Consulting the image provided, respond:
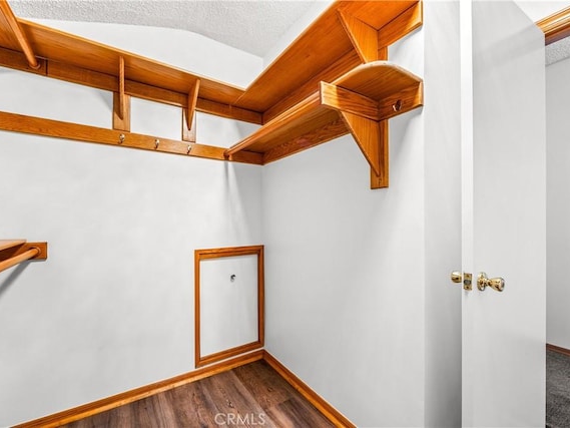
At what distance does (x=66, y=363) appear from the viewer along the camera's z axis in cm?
169

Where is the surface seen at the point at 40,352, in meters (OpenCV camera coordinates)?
(-1.50, 0.85, 1.62)

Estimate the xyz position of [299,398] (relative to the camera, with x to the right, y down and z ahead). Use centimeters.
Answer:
(10, 131, 188)

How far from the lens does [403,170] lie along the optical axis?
4.24 ft

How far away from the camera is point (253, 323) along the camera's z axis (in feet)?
8.05

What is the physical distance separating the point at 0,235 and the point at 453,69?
2667 millimetres

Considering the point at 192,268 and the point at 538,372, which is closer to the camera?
the point at 538,372

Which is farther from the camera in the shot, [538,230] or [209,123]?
[209,123]

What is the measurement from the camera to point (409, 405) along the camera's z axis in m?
1.25

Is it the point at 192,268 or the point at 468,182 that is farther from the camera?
the point at 192,268

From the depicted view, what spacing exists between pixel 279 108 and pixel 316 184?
2.77ft

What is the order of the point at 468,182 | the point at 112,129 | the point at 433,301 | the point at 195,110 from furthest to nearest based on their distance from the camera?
1. the point at 195,110
2. the point at 112,129
3. the point at 433,301
4. the point at 468,182

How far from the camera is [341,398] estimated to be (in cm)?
164

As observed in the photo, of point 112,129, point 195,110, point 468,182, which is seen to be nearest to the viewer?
point 468,182

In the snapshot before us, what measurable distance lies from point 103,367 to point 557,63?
15.7 feet

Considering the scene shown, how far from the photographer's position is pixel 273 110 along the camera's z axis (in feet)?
7.73

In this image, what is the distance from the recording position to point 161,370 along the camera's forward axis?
2006 mm

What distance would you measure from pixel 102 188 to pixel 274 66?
1.45m

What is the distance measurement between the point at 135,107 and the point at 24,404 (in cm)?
200

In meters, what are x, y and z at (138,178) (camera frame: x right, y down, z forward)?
(-1.08, -0.26, 1.94)

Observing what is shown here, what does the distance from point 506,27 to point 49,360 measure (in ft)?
9.93

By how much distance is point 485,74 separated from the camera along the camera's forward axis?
1069mm

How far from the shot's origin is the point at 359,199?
1.54 metres
